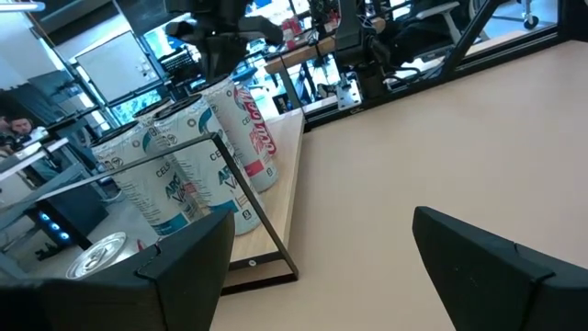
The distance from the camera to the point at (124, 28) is 231.3 cm.
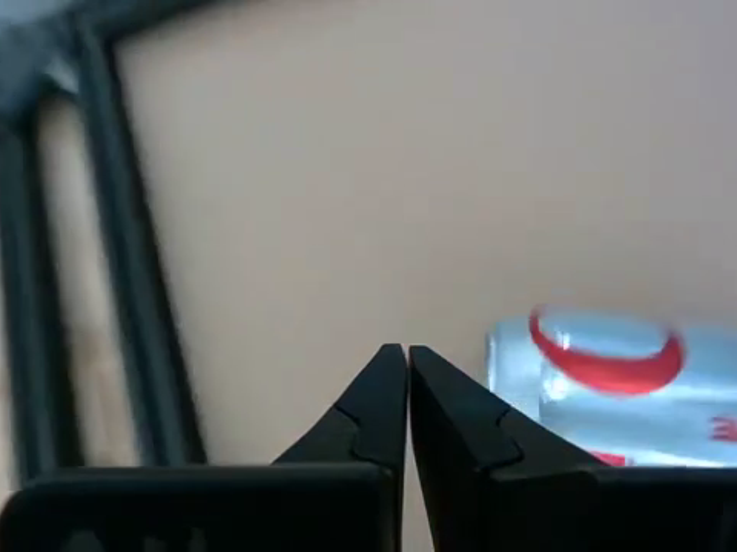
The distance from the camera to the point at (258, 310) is 26.5 cm.
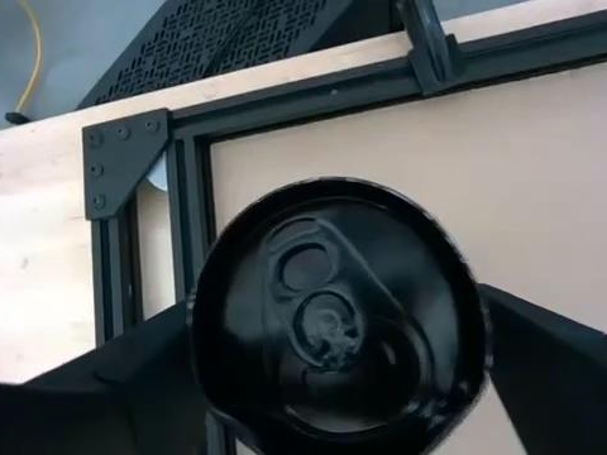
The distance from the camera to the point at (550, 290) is 23.3 cm.
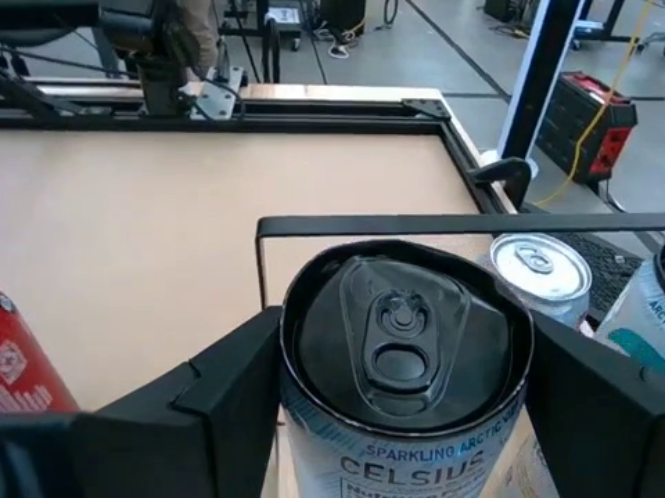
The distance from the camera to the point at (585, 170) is 208.3 cm.
